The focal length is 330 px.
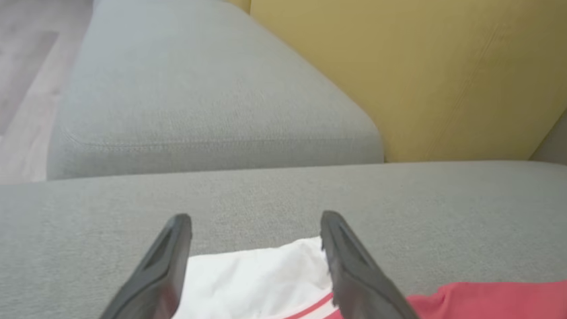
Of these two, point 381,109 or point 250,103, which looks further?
point 381,109

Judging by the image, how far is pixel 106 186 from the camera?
1.007ft

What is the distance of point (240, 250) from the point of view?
250 millimetres

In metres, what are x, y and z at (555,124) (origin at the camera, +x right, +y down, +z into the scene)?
(0.547, -0.070, 0.702)

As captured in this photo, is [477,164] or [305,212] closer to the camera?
[305,212]

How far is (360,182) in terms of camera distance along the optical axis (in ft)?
1.259

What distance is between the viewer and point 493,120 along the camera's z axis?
597 millimetres

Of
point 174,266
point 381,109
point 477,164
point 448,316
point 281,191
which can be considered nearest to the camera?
point 174,266

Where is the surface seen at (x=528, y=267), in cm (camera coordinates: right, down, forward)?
(21.7, 9.6, 29.6)

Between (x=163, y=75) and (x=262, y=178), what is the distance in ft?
1.082

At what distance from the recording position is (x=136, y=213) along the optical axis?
0.897 ft

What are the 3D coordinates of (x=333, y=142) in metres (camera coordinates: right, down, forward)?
(0.082, -0.028, 0.564)

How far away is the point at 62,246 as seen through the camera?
0.744 feet

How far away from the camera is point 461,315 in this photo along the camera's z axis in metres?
0.220

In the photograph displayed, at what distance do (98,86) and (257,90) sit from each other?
26.5 centimetres

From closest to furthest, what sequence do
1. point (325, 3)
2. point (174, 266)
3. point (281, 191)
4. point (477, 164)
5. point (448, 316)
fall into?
point (174, 266), point (448, 316), point (281, 191), point (477, 164), point (325, 3)

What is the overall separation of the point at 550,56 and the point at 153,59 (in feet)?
2.189

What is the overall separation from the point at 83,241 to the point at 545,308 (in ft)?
1.142

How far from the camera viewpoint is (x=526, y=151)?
68.8 centimetres

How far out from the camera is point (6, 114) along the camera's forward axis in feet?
3.424

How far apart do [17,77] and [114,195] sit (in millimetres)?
1425

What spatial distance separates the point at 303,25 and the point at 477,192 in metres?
0.749

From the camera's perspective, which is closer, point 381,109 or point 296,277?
point 296,277
